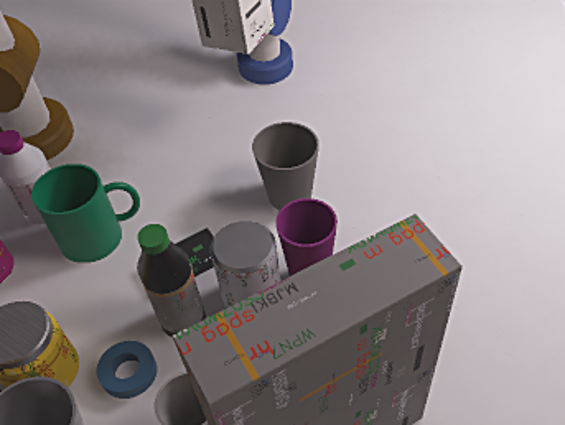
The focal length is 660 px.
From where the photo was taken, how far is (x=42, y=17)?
1239mm

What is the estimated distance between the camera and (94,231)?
0.85 meters

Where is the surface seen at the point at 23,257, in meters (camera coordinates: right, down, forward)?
(-0.336, 0.060, 0.901)

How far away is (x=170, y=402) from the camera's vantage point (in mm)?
692

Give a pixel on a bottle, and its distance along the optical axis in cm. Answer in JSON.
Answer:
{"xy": [168, 280], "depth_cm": 71.5}

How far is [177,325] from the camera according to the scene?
0.78 m

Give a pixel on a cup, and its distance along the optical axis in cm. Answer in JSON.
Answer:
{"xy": [287, 154], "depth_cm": 92.4}

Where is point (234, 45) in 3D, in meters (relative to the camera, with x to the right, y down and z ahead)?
(-0.057, -0.205, 0.834)

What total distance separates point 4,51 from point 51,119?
0.14 m

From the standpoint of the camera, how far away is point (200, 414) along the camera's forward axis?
0.74 meters

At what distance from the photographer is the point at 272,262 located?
0.75 metres

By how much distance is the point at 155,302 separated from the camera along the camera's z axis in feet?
2.46

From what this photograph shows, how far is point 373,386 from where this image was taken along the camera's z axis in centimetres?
56.8

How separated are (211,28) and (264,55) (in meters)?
0.24
